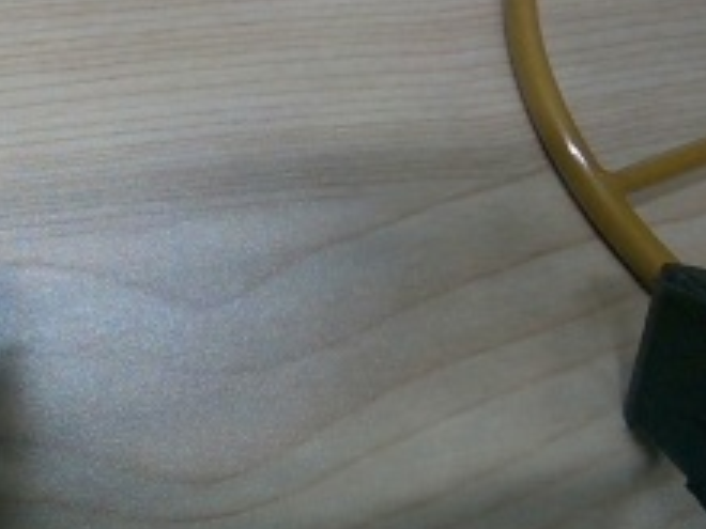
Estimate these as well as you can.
Q1. Please verify whether the lens is less than 20 cm from pixel (691, 395).
A1. yes

Q2. Depth difference? pixel (531, 43) vs. pixel (210, 280). (Unit: cm) Digits only.
A2. 2.8

Q3. How far is pixel (68, 184) from me, looking through this camera (cm)? Digits only.
A3. 12.7

Q4. As seen in the photo, which lies farther from the camera: pixel (694, 40) or pixel (110, 245)?
A4. pixel (694, 40)

Q5. Distance of pixel (194, 469) relative to pixel (68, 184) (cm)? Digits only.
A5. 5.9

Q6. Find the distance between pixel (531, 43) and pixel (691, 395). (Unit: cm) Digits only.
A6. 8.6

